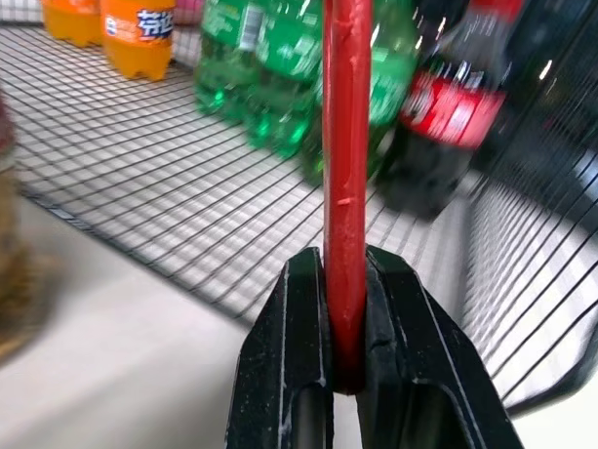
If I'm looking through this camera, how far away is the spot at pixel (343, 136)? 6.4 cm
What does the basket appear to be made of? Dark metal wire
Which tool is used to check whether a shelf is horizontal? A spirit level
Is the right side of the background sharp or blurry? Blurry
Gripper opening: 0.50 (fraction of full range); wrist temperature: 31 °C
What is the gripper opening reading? The gripper opening reads 0.50 of its full range.
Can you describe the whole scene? A black two-fingered gripper holds a long red stick upright in front of the camera. Behind it is a dark wire mesh basket with orange, green and dark soda bottles, resting on a pale surface. Part of another container with brownish contents shows at the left edge.
